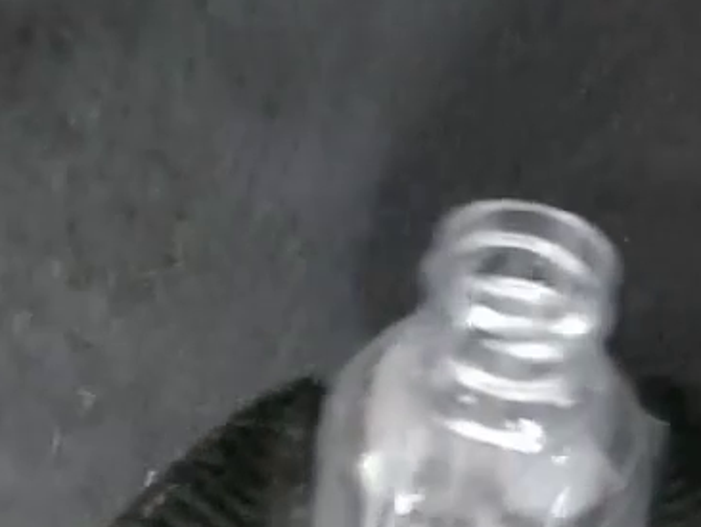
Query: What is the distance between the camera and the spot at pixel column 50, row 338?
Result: 13.9 cm
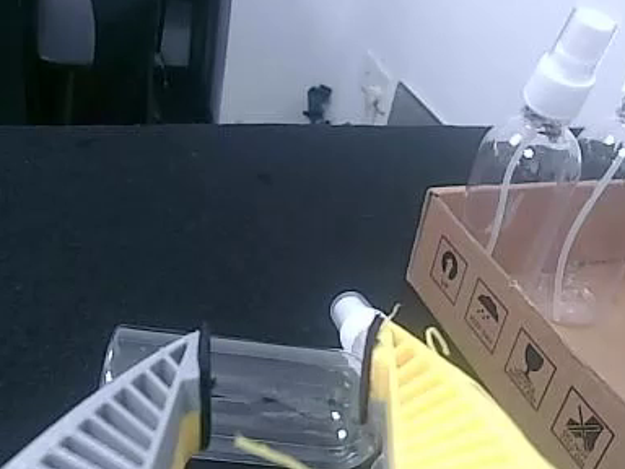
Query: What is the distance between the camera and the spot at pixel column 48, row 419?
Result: 26.2 cm
